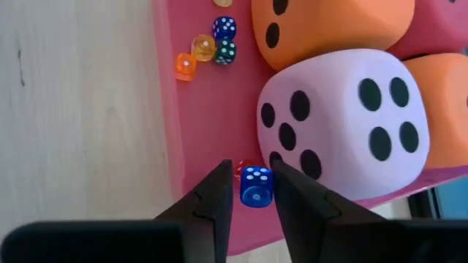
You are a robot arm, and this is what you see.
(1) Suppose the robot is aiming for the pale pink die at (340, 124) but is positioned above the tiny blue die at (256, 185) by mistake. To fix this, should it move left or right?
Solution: Right.
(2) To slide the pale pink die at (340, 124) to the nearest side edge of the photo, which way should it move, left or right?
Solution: Right.
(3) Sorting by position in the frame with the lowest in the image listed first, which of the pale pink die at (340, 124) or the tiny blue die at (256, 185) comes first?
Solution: The tiny blue die.
